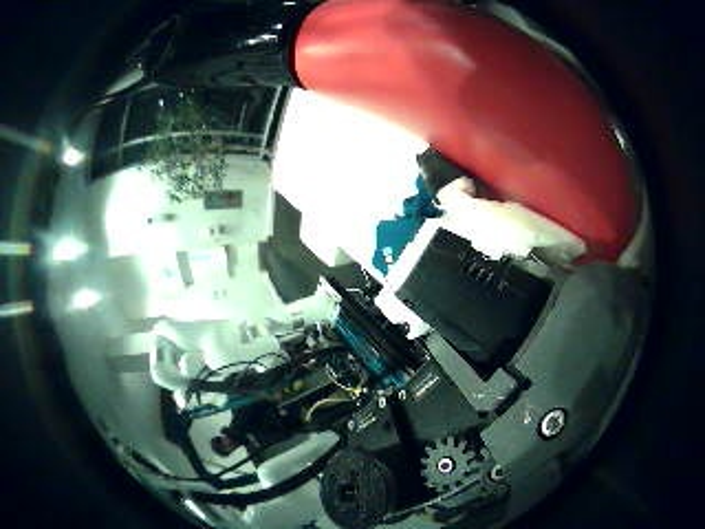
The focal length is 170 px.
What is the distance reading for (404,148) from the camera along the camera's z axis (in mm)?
377

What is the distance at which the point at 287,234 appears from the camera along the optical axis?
2670mm

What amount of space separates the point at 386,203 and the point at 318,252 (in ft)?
3.367

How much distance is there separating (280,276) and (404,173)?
10.678 ft

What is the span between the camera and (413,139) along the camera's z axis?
35.4cm

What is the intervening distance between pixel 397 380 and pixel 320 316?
0.326m

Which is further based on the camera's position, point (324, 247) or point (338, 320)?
point (324, 247)

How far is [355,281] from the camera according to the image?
1.561 m

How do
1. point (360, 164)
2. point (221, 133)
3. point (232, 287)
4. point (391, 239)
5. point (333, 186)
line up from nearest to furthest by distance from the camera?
point (391, 239)
point (360, 164)
point (333, 186)
point (221, 133)
point (232, 287)

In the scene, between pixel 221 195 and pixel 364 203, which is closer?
pixel 364 203

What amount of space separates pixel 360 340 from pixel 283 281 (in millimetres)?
2971

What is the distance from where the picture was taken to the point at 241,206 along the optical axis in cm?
269.8

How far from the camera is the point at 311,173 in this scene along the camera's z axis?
72.4 cm

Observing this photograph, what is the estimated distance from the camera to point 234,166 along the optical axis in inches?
89.45

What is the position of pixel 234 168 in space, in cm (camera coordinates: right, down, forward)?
(-204.9, -159.6, 229.0)

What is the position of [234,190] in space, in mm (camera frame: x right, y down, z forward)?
(-2114, -1248, 2476)

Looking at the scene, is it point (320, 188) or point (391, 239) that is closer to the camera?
point (391, 239)

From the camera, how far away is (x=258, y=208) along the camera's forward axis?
9.691 ft

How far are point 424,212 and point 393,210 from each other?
0.433ft

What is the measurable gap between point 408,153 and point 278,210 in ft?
9.858

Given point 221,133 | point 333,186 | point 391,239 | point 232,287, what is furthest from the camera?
point 232,287

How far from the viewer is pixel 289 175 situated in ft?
3.007

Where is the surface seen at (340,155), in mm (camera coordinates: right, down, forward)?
(-42, -394, 563)
